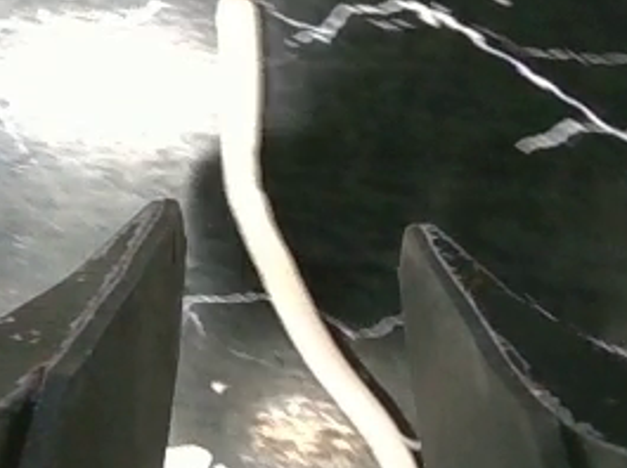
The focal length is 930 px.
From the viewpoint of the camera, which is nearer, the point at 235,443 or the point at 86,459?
the point at 86,459

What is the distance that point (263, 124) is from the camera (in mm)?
157

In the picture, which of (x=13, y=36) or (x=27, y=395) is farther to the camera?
(x=13, y=36)

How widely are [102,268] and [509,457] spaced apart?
62mm

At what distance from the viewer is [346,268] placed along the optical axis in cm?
16.4

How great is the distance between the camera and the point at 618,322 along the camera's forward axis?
162 mm

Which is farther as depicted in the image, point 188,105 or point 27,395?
point 188,105

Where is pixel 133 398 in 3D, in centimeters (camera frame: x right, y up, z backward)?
(-2.1, -1.9, -11.0)

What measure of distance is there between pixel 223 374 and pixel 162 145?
0.043m

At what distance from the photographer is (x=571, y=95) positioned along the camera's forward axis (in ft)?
0.495

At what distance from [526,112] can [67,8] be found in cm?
7.9

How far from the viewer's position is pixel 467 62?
0.151 metres

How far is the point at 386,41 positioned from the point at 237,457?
81 millimetres

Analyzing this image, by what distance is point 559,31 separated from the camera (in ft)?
0.486

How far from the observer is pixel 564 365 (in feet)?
0.296

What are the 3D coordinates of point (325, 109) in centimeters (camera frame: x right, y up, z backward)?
(0.2, 2.1, -15.5)

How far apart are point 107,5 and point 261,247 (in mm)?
49

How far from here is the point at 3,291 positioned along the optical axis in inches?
6.73

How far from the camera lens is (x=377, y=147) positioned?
15.7 cm

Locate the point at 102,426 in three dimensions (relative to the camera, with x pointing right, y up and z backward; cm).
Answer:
(-2.1, -1.9, -9.5)

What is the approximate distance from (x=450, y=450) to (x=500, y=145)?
0.067m
